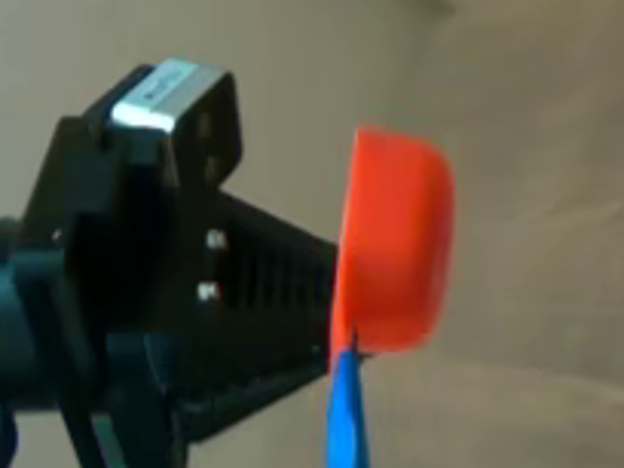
**Question:** Please determine how far apart point <536, 114> and point <182, 191> are.
1) 132.8 cm
2) 33.5 cm
3) 53.0 cm
4) 83.9 cm
**Answer:** 3)

**Question:** Tell me the distance from the viewpoint to point <487, 114>.
1) 48.3 cm
2) 286.6 cm
3) 158.3 cm
4) 87.4 cm
**Answer:** 4)

**Question:** What distance separates point <411, 194> from point <267, 206>?
1) 75.4 cm
2) 37.1 cm
3) 107.5 cm
4) 52.9 cm
**Answer:** 1)

**Question:** Tell me how far it is between point <172, 295> and point <487, 114>.
1) 29.5 cm
2) 43.3 cm
3) 63.5 cm
**Answer:** 3)

**Question:** How far does point <267, 206> lie from the point of view of this shot?
1) 190.4 cm
2) 101.3 cm
3) 358.0 cm
**Answer:** 2)

**Question:** Distance of point <536, 114> from camera < 100 cm?
1) Yes
2) No
**Answer:** 1)

**Question:** Quick one: point <172, 295> nearer the lens than point <582, 10>?
1) No
2) Yes
**Answer:** 2)

